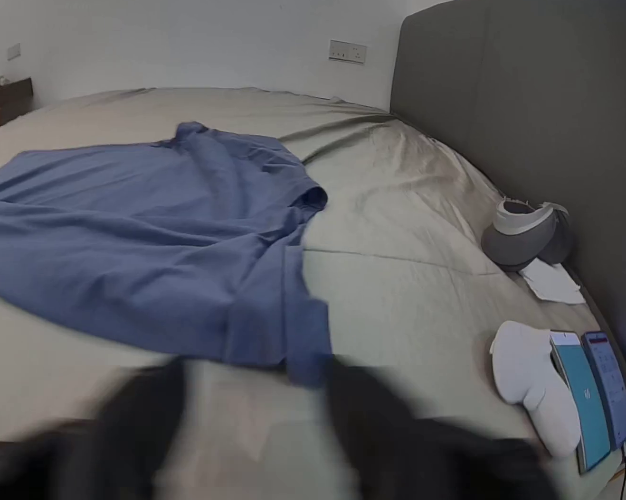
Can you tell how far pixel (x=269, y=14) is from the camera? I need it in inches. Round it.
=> Roughly 36 inches from the viewpoint.
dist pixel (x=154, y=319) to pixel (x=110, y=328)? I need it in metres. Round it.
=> Best guess: 0.04 metres.
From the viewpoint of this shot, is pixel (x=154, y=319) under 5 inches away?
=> No.
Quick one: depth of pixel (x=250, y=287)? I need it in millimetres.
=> About 205 millimetres from the camera.
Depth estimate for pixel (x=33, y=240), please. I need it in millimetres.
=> It's roughly 187 millimetres from the lens.
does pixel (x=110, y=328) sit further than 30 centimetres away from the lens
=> No.
